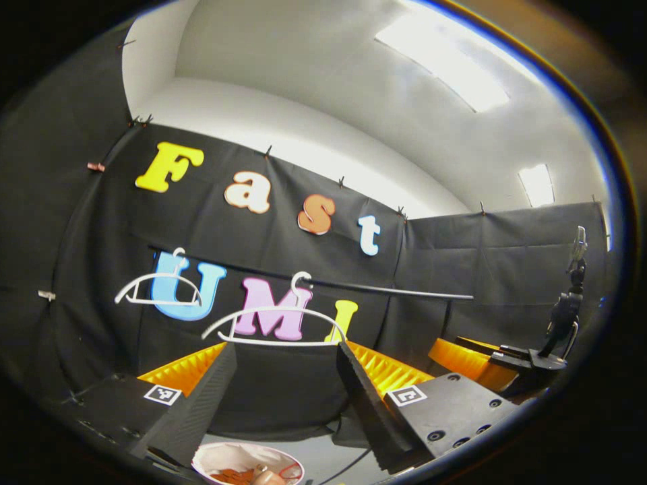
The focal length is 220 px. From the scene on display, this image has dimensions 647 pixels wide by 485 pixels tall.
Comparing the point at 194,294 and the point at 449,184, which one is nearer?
the point at 194,294

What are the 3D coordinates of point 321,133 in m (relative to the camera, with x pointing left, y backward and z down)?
(-0.026, -1.921, -1.239)

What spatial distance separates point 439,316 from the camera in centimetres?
98.3

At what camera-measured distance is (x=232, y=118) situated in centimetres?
153.9

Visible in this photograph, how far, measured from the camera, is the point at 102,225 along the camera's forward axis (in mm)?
590

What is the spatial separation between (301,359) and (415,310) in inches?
28.73

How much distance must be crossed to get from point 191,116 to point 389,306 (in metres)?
2.356

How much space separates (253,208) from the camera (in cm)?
99.8

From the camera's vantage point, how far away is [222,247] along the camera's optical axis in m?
0.887

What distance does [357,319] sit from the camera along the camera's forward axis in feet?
3.782

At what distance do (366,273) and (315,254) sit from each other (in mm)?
350

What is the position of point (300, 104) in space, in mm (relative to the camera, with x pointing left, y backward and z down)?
(180, -1938, -1743)

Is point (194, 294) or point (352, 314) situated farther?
point (352, 314)

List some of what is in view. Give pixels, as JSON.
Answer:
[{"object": "white-rimmed laundry hamper", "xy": [207, 458]}, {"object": "black rail", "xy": [395, 291]}]

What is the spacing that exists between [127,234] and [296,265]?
0.841m

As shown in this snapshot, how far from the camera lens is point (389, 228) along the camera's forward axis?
4.599 feet

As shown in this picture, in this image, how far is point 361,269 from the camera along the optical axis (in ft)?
4.035

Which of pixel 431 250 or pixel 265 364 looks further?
pixel 431 250
